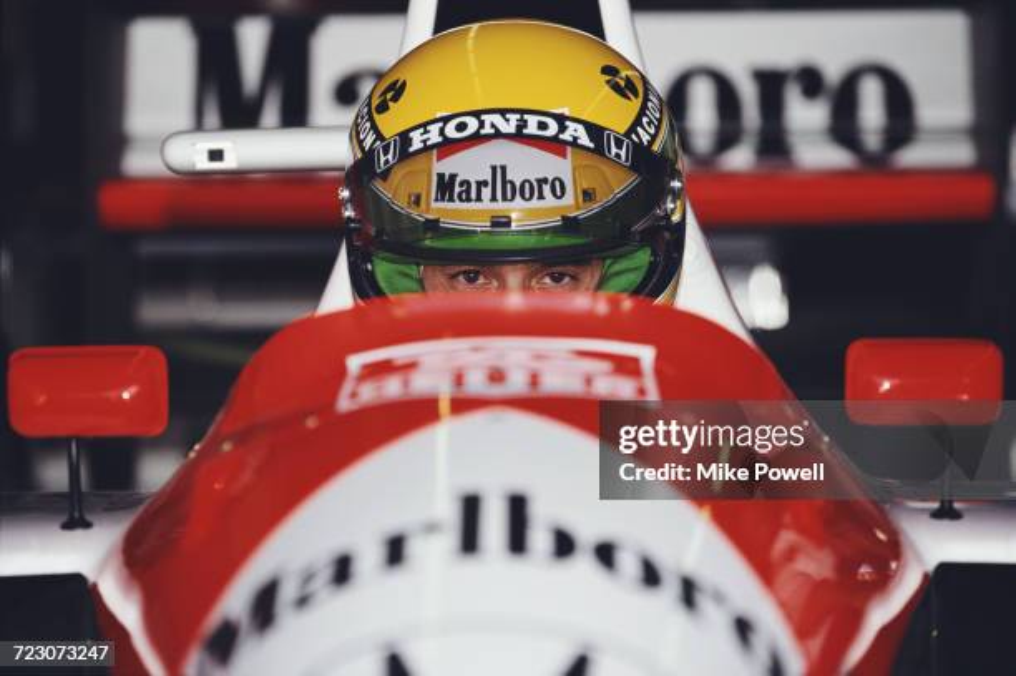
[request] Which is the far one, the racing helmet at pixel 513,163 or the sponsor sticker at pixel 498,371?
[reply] Probably the racing helmet.
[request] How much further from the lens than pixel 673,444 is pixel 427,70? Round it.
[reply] Roughly 0.5 m.
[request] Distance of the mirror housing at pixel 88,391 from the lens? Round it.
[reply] That's 1.4 m.
